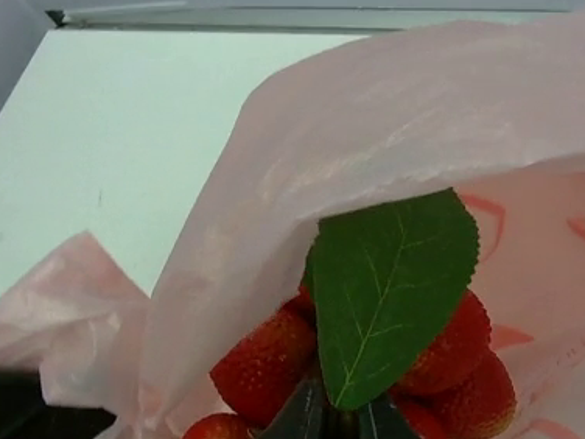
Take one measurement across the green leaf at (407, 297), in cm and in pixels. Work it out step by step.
Physical span ≈ 3.5 cm
Edge pixels: (318, 318), (466, 284)
Span in pixels = sqrt((466 - 318)^2 + (318 - 284)^2) = 152 px
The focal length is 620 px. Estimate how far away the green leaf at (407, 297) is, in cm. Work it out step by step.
Depth = focal length * physical span / span in pixels = 620 * 3.5 / 152 = 14.3 cm
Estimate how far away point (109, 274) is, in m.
0.229
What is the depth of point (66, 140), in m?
0.575
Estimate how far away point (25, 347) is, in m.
0.214
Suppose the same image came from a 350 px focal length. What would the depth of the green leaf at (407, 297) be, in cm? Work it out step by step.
Depth = focal length * physical span / span in pixels = 350 * 3.5 / 152 = 8.1 cm
